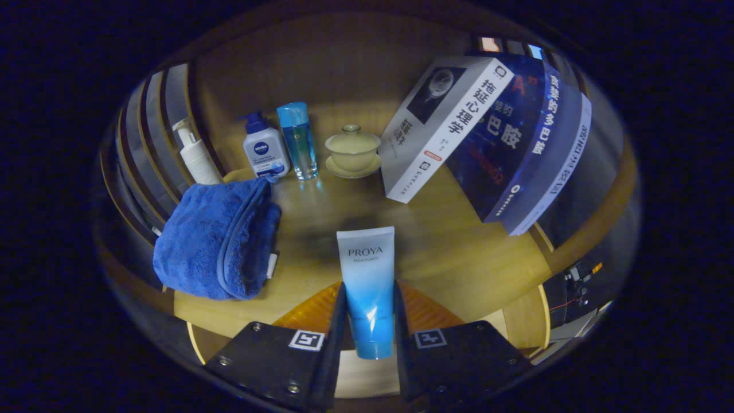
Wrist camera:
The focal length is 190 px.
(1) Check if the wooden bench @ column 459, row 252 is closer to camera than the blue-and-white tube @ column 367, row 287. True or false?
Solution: false
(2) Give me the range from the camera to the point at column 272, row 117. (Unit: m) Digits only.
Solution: 0.248
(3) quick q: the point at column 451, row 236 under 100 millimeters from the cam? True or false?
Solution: false
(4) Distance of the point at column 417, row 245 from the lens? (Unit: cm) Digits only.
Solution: 20.5
